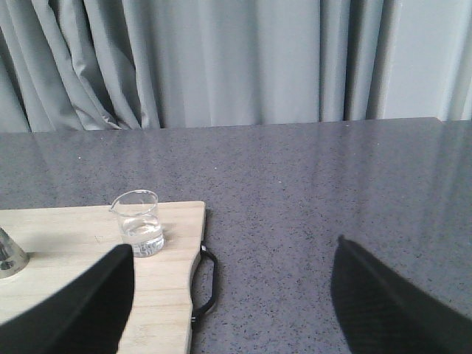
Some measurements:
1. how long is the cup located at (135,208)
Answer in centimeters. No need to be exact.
approx. 7 cm
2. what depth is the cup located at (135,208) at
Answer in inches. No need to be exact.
approx. 16 in
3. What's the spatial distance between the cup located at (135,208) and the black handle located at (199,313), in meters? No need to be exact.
approx. 0.14 m
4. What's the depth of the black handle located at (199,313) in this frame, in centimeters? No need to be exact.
approx. 34 cm
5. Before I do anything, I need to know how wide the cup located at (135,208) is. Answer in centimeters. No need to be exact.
approx. 4 cm
